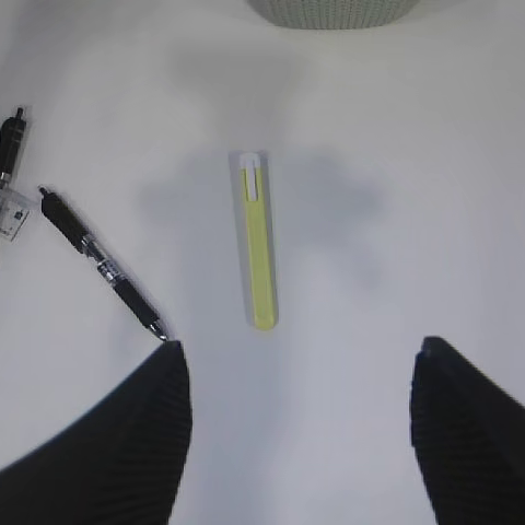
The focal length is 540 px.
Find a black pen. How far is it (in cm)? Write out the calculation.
Location: (55, 208)
Edge pixels: (41, 194), (168, 335)
Size in pixels = √((168 − 41)² + (335 − 194)²) = 190 px
Physical size ≈ 14.0 cm
Depth = focal length × physical size / size in pixels = 540 × 14.0 / 190 = 39.8 cm
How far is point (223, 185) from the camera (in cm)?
39.9
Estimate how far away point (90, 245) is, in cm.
39.0
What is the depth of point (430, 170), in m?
0.393
